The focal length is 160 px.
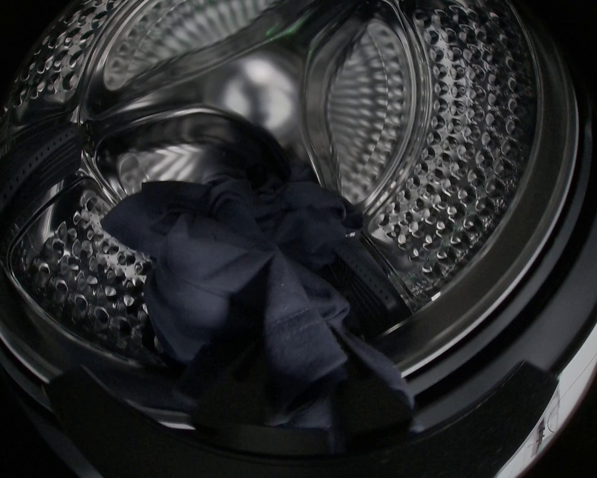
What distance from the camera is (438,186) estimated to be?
0.602ft

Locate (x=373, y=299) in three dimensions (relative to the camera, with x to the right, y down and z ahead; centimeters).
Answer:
(8.5, 6.9, 16.6)

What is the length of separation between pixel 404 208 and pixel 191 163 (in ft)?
1.02

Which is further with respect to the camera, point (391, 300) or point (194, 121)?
point (391, 300)

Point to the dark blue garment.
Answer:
(249, 273)

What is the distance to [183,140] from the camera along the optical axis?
0.14 m

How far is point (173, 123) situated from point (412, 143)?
13.53 inches

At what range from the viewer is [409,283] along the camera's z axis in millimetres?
189

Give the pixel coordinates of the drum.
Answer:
(471,155)

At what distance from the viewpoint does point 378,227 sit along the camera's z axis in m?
0.26

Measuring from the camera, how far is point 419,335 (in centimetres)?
8.7

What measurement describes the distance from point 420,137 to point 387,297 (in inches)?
10.20

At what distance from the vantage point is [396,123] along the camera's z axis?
23.0cm

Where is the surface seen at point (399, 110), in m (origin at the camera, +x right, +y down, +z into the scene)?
(0.184, -0.233, 0.213)

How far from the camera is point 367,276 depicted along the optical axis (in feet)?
0.60

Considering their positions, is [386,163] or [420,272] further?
[386,163]

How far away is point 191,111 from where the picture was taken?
0.366 feet

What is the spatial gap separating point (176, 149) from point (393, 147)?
343 mm

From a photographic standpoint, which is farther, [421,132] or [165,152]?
[421,132]
